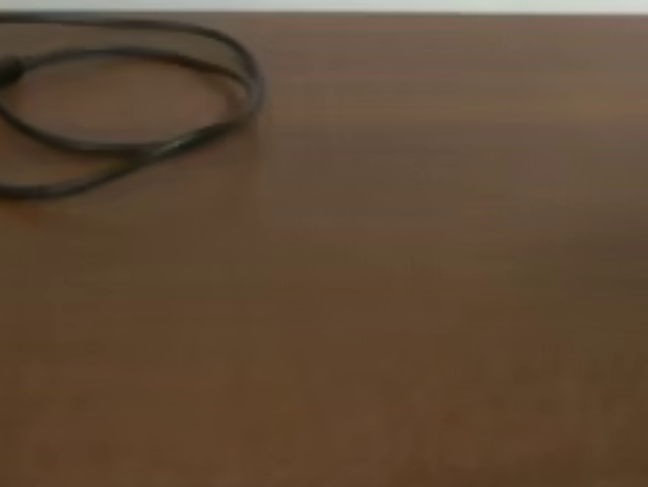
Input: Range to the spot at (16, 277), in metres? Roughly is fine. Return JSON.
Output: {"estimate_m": 0.38}
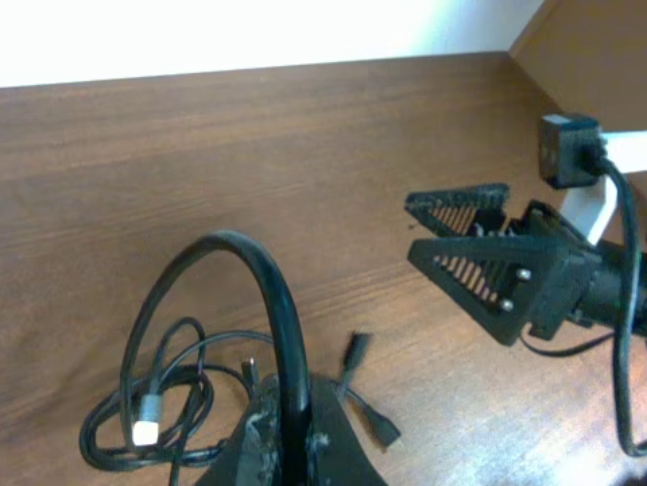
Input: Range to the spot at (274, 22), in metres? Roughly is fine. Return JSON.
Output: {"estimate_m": 0.65}
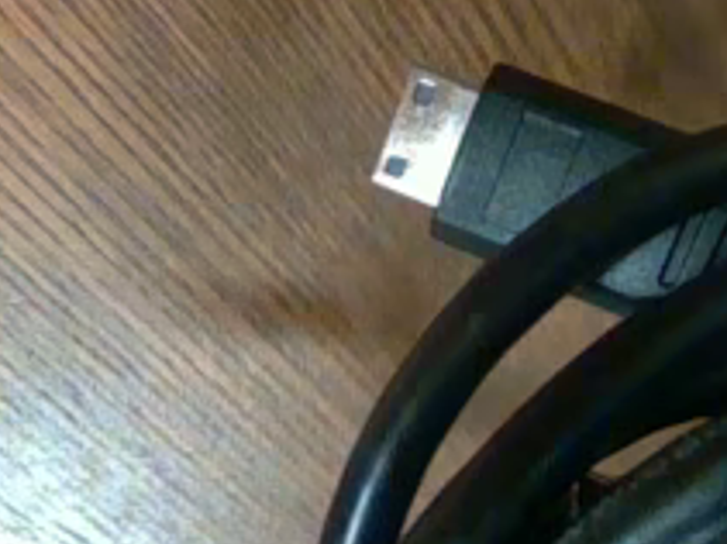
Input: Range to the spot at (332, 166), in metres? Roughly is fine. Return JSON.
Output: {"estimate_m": 0.14}
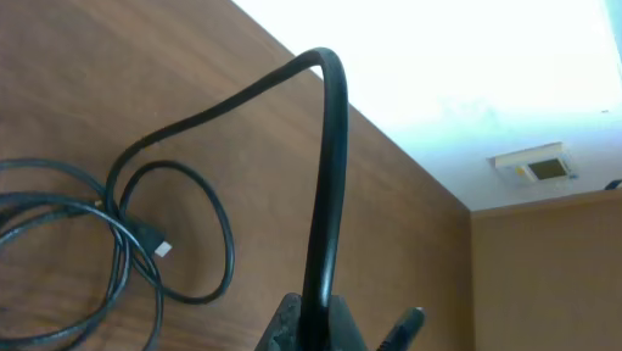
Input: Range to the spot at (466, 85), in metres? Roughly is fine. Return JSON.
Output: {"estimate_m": 0.61}
